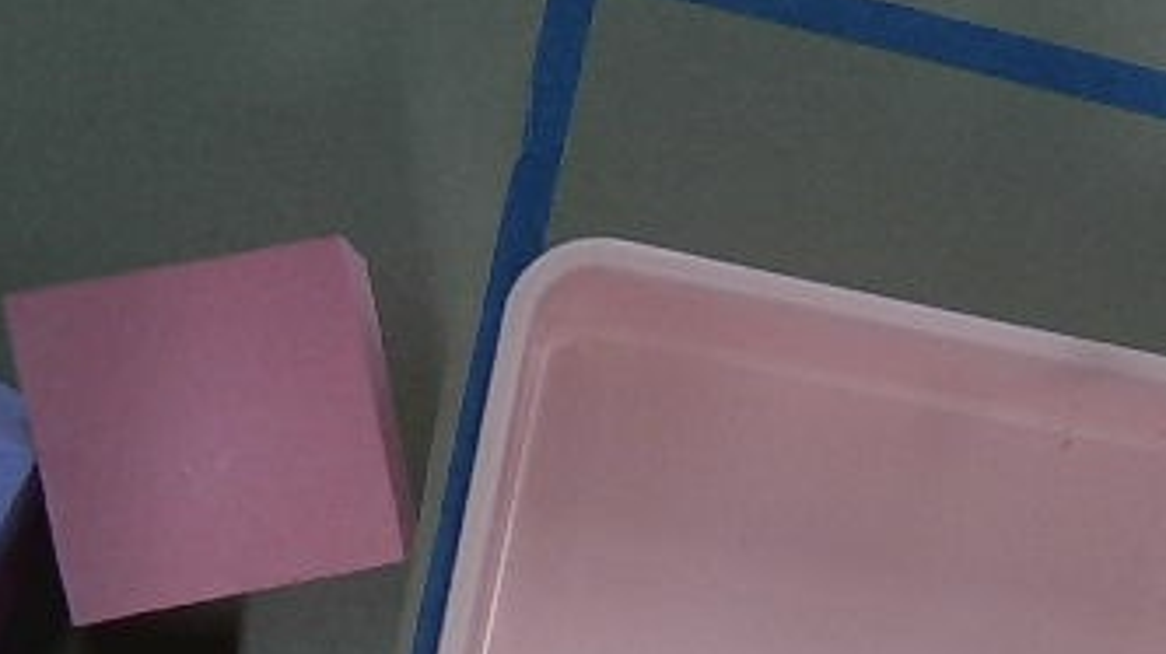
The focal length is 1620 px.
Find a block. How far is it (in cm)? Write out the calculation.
Location: (215, 421)
Edges: (38, 461), (389, 392)
Apparent size = √((389 − 38)² + (461 − 392)²) = 358 px
True size ≈ 6.3 cm
Depth = focal length × true size ÷ apparent size = 1620 × 6.3 ÷ 358 = 28.5 cm
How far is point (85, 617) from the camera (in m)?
0.290
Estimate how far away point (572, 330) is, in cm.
34.9
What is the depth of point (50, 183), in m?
0.336
